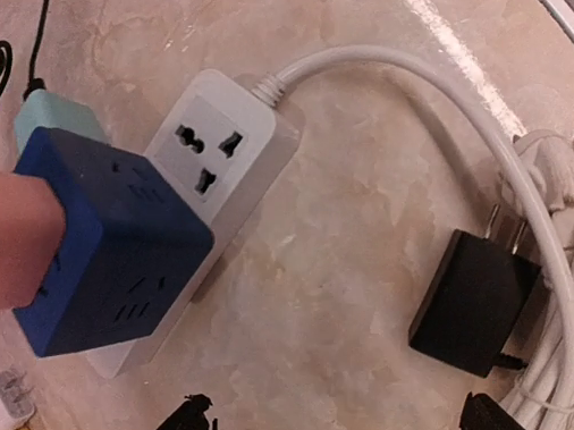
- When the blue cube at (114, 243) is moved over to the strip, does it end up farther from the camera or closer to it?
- farther
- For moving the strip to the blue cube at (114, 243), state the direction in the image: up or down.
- down
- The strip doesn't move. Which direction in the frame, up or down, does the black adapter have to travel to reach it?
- up
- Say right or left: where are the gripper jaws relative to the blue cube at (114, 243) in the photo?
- right
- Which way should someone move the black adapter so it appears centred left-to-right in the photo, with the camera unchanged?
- left
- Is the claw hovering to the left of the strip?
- no
